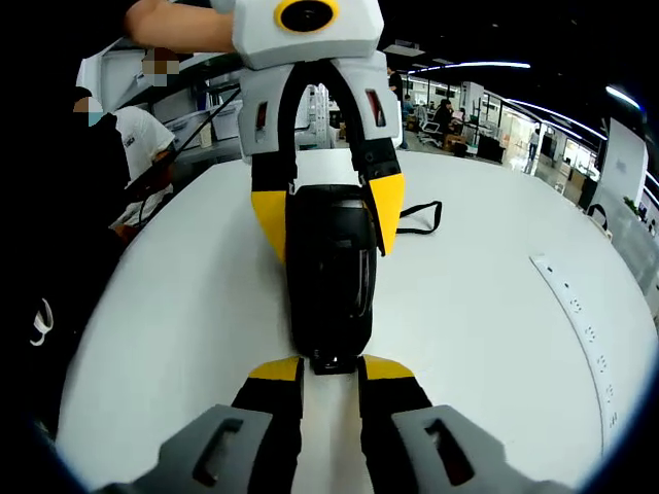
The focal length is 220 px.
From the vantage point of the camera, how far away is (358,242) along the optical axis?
0.301 ft

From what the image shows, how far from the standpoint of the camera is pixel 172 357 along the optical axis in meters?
0.12

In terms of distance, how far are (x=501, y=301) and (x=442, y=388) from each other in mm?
103

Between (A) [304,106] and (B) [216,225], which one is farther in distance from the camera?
(A) [304,106]

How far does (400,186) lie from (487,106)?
603.7 cm

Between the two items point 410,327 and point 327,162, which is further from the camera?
point 327,162

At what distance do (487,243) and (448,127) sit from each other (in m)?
5.09

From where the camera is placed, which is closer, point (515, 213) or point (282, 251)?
point (282, 251)

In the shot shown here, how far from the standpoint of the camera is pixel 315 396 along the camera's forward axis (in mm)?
106

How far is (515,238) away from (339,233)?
0.28 meters

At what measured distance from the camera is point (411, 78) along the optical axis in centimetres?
401.6

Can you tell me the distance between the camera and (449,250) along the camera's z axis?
0.20 m

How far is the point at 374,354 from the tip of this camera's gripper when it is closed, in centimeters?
2.2

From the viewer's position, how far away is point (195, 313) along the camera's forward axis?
0.15 m

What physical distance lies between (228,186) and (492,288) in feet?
1.41

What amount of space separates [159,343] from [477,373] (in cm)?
23.9

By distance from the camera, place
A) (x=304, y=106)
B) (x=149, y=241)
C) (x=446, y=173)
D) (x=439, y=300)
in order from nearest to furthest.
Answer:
(x=439, y=300) < (x=149, y=241) < (x=446, y=173) < (x=304, y=106)

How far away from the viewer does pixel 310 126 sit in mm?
1088

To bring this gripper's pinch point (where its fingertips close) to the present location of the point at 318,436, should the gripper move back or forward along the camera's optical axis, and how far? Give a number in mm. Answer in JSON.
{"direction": "back", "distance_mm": 39}

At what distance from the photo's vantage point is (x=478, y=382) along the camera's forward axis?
0.329ft

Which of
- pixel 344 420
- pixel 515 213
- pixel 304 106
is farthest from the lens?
pixel 304 106

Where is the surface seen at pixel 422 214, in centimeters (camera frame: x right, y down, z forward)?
(11.4, -5.0, 25.8)

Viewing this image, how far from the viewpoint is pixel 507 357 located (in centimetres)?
10.8

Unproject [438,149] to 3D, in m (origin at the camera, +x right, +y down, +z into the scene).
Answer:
(2.099, -2.082, 3.643)

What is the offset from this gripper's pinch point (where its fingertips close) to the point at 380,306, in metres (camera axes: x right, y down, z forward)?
(0.031, -0.023, 0.031)

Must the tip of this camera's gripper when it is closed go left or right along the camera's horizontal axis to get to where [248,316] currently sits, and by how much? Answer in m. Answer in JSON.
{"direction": "left", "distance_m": 0.068}

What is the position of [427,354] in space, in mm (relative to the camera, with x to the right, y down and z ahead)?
(62, 67, 123)
